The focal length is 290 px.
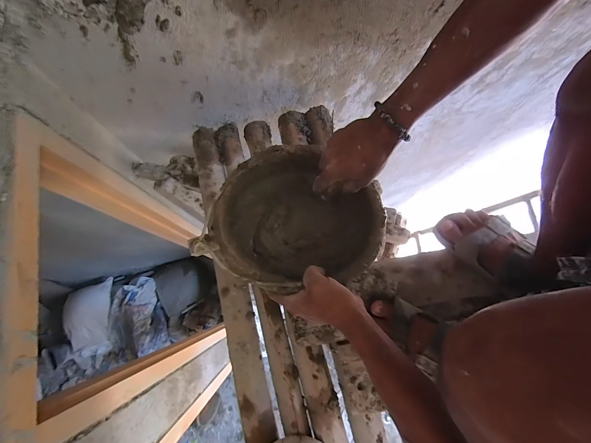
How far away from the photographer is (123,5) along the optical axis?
43.0 centimetres

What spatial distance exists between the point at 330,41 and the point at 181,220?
776 mm

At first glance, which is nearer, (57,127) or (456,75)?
(456,75)

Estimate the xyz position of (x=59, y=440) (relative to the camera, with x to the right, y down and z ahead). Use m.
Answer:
(-0.337, 0.312, 0.408)

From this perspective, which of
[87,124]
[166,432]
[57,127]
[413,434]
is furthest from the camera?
[166,432]

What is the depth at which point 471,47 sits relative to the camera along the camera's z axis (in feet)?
0.972

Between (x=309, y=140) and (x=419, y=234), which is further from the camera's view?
(x=419, y=234)

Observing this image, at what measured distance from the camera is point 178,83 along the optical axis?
602 mm

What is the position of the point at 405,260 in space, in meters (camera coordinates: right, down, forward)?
(0.211, 0.075, 0.549)

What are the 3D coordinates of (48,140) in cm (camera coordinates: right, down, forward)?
(-42.7, -14.0, 49.5)

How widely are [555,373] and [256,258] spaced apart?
36.6 centimetres

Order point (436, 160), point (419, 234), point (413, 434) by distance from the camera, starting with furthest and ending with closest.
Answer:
point (419, 234) → point (436, 160) → point (413, 434)

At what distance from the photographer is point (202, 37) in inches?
19.92

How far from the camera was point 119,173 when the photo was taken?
0.709m

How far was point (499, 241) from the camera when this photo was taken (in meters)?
0.503

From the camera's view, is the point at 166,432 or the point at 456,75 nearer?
the point at 456,75

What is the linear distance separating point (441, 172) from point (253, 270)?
5.008 feet

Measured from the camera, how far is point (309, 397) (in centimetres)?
55.6

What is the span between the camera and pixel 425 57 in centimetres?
32.5

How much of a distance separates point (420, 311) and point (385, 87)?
0.578 meters

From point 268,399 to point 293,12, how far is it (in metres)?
0.722

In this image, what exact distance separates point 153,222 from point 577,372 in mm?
1051

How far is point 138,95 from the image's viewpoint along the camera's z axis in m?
0.613
